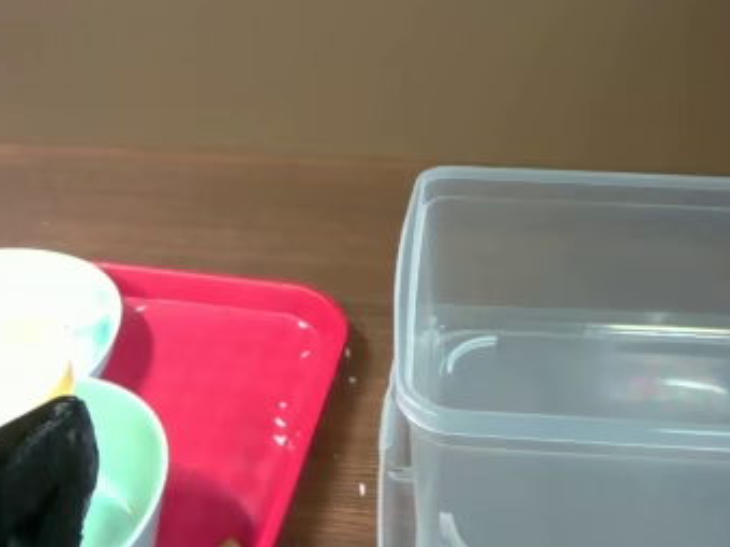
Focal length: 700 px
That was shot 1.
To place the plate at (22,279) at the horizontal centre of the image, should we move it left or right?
Right
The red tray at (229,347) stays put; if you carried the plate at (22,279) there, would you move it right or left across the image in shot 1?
Right
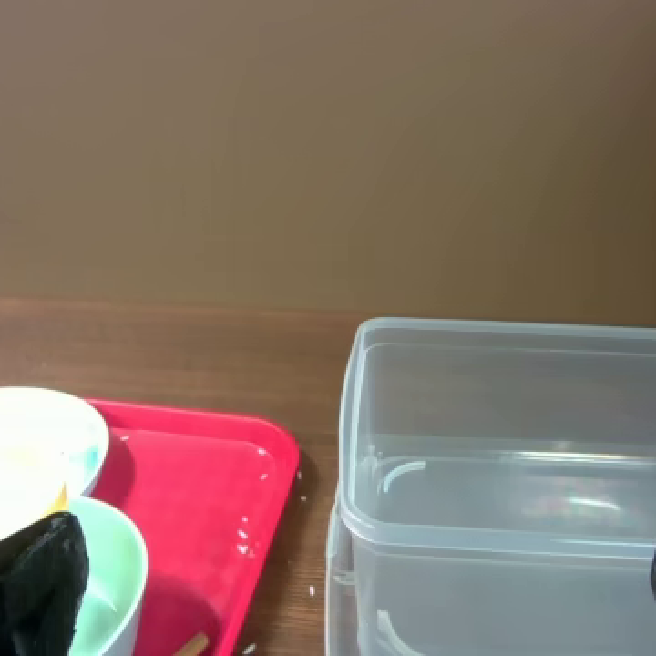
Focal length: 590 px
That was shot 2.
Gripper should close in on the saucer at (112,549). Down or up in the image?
Down
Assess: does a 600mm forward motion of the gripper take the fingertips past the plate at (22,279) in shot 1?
Yep
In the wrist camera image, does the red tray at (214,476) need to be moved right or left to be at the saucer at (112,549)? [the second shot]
Left
